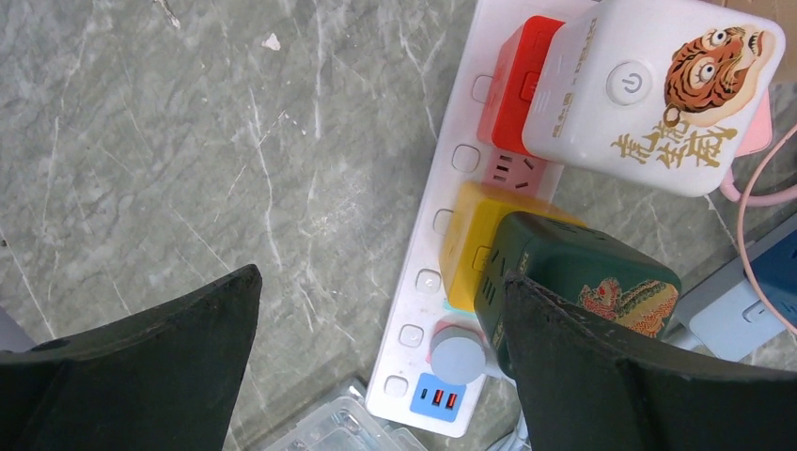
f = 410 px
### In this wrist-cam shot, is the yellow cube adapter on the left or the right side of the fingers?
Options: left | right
right

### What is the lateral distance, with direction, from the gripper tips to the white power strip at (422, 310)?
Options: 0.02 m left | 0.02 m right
0.02 m right

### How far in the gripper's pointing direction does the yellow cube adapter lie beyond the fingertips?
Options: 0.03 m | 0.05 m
0.05 m

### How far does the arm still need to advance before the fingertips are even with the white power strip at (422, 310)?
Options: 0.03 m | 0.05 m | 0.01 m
0.05 m

